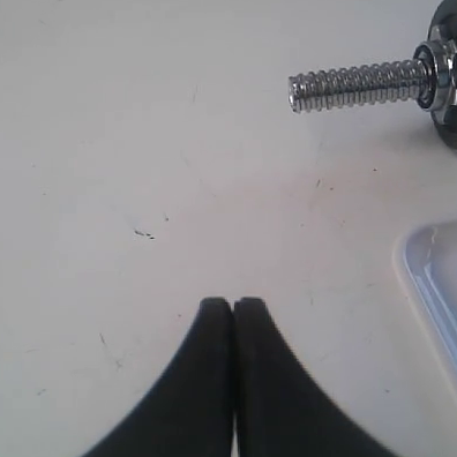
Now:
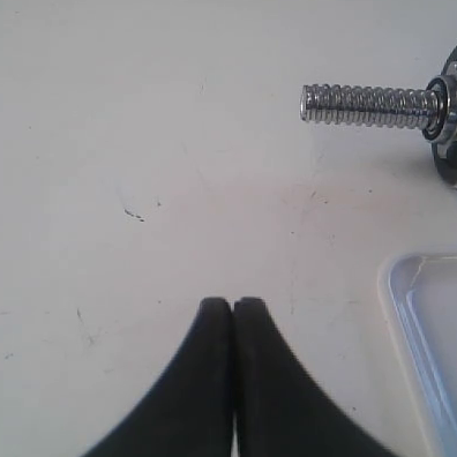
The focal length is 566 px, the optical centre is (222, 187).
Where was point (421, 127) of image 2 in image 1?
[414, 97]
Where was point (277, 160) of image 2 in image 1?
[277, 155]
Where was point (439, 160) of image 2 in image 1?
[439, 127]
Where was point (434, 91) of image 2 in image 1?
[420, 59]
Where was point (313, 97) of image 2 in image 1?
[299, 87]
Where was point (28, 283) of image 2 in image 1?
[49, 317]
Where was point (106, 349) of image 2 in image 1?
[132, 370]
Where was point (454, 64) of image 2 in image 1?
[436, 28]
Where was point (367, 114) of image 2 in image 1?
[357, 94]
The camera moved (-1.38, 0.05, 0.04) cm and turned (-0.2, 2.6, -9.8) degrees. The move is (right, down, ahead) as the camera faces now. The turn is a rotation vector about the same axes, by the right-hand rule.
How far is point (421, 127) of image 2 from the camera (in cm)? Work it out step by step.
Match in image 1: (414, 97)
Lens distortion: small
With the camera's turn undone = (414, 97) rotated by (0.2, -2.6, 9.8) degrees = (398, 128)
Parallax in x = 398 - 421 = -23 px
Pixels from centre = 398 - 222 = 176 px
Depth = (focal length · move right - pixels from centre · move ahead) / parallax = (566 · (-1.38) - 176 · 0.04) / (-23) = (-781.08 - 7.04) / (-23) = -788.12 / (-23) = 34.3 cm
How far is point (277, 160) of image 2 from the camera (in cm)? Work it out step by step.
Match in image 1: (277, 155)
Lens distortion: small
With the camera's turn undone = (277, 155) rotated by (0.2, -2.6, 9.8) degrees = (256, 161)
Parallax in x = 256 - 277 = -21 px
Pixels from centre = 256 - 222 = 34 px
Depth = (focal length · move right - pixels from centre · move ahead) / parallax = (566 · (-1.38) - 34 · 0.04) / (-21) = (-781.08 - 1.36) / (-21) = -782.44 / (-21) = 37.3 cm
